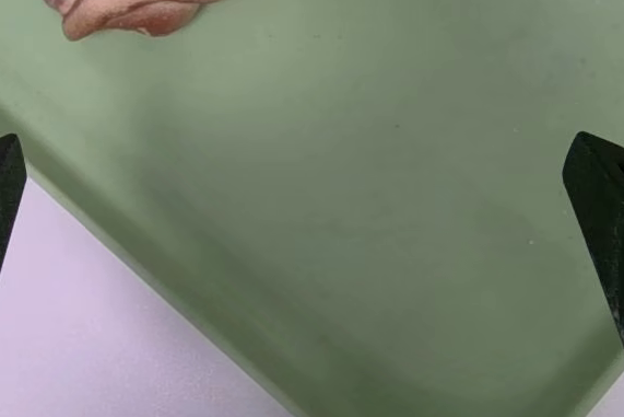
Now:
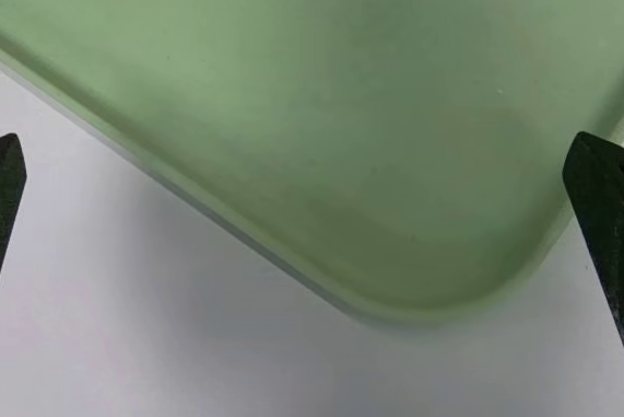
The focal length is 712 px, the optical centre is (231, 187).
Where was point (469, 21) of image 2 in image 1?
[504, 159]
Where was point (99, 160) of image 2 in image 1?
[97, 259]
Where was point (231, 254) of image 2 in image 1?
[228, 380]
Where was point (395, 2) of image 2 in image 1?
[425, 127]
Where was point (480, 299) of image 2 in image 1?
out of view
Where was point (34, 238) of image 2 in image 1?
[24, 334]
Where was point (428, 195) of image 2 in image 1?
[441, 347]
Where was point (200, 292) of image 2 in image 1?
out of view
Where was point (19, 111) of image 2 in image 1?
hidden
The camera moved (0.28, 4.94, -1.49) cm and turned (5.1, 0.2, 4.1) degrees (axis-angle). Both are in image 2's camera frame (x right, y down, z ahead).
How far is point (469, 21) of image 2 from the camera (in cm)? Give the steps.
Match in image 1: (504, 159)
Lens distortion: small
Without the rotation = (504, 159) rotated by (-5.1, -0.2, -4.1) degrees = (501, 203)
Shift in y = 203 - 21 = 182 px
Pixels from centre = 203 - 187 = 16 px
Depth = (focal length · move down - pixels from centre · move ahead) / shift = (712 · 4.94 - 16 · (-1.49)) / 182 = (3517.28 - (-23.84)) / 182 = 3541.12 / 182 = 19.5 cm
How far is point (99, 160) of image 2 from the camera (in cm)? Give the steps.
Match in image 1: (97, 259)
Lens distortion: small
Without the rotation = (97, 259) rotated by (-5.1, -0.2, -4.1) degrees = (100, 333)
Shift in y = 333 - 160 = 173 px
Pixels from centre = 333 - 187 = 146 px
Depth = (focal length · move down - pixels from centre · move ahead) / shift = (712 · 4.94 - 146 · (-1.49)) / 173 = (3517.28 - (-217.54)) / 173 = 3734.82 / 173 = 21.6 cm
